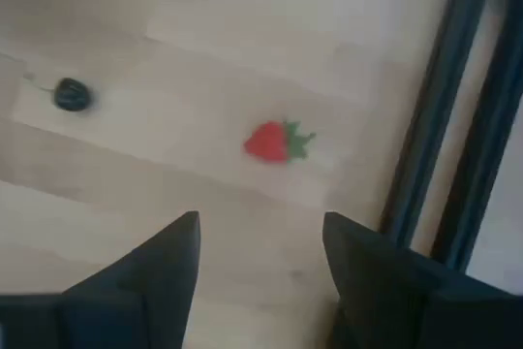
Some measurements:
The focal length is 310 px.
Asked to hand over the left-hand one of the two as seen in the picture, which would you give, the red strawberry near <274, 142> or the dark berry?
the dark berry

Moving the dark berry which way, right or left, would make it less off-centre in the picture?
right

